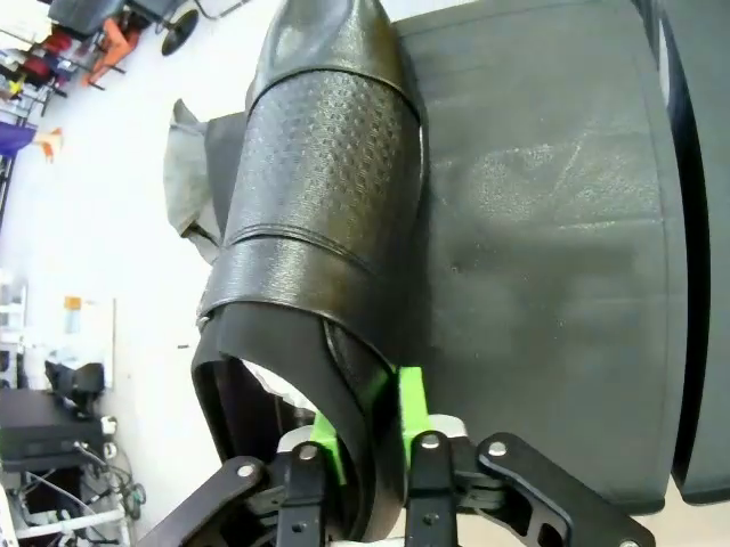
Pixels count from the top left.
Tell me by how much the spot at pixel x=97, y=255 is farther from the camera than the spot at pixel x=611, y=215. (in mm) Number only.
2091
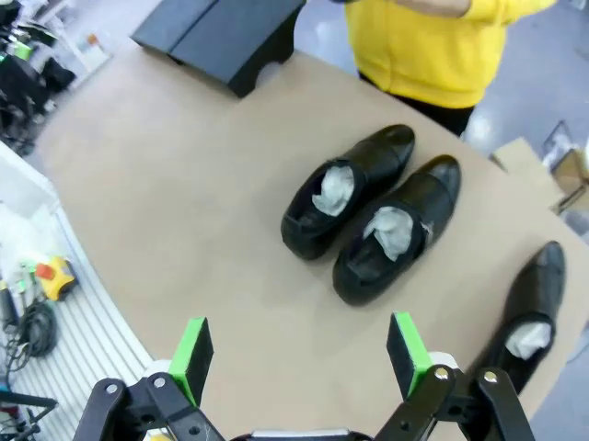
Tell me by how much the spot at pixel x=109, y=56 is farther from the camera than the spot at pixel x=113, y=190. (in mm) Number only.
1801
